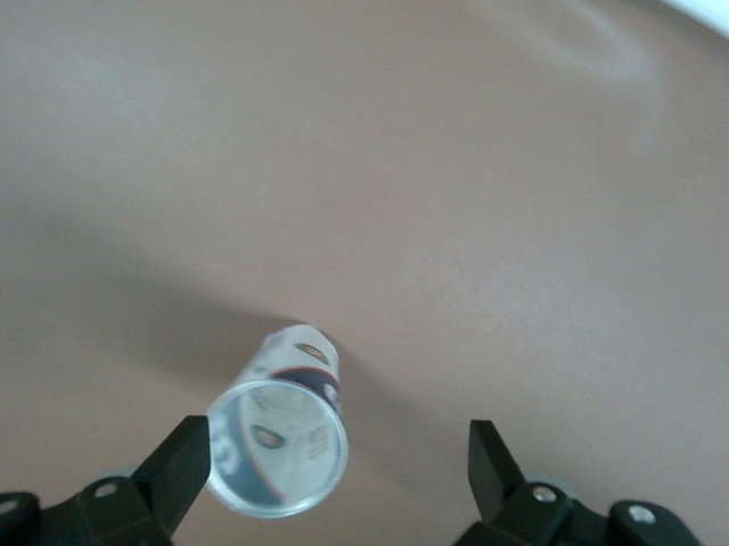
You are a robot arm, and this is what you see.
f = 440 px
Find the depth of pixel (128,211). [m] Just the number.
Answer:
0.415
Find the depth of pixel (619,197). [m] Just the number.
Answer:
0.463
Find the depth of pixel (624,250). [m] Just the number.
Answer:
0.467
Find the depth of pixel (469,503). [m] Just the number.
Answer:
0.465
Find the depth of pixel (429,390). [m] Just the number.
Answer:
0.454
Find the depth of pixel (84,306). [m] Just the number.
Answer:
0.415
